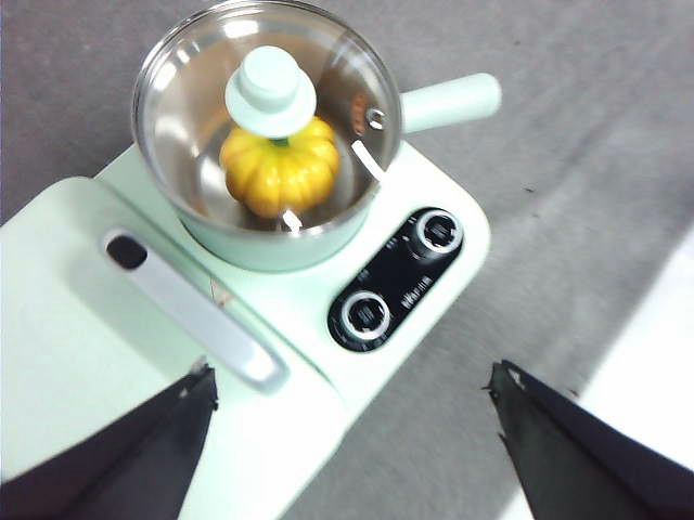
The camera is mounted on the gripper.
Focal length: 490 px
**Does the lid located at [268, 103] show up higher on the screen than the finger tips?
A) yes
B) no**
A)

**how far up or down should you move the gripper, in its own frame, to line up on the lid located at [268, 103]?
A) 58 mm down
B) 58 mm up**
B)

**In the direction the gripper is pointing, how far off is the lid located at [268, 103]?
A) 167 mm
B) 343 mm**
A)

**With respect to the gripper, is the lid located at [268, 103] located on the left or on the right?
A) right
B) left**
B)

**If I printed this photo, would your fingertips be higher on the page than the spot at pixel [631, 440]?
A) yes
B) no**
A)

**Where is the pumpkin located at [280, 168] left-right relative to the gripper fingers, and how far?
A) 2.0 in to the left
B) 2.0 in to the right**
A)

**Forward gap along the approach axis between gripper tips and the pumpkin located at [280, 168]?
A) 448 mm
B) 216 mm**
B)

